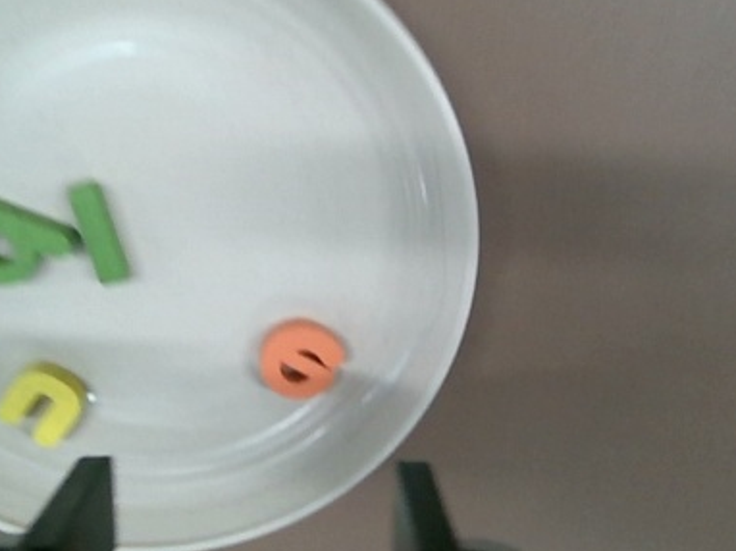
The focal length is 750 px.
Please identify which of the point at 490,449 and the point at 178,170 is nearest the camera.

Closer: the point at 178,170

